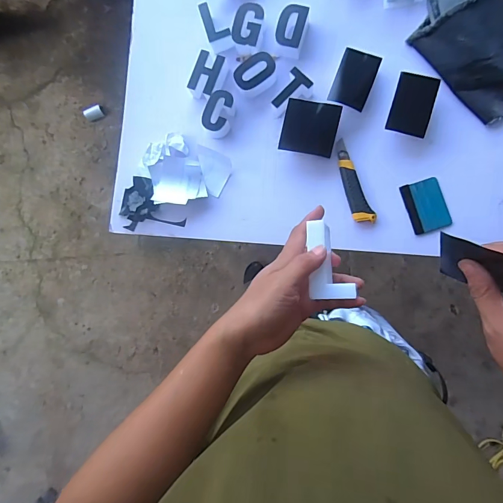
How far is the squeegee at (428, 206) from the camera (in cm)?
68.1
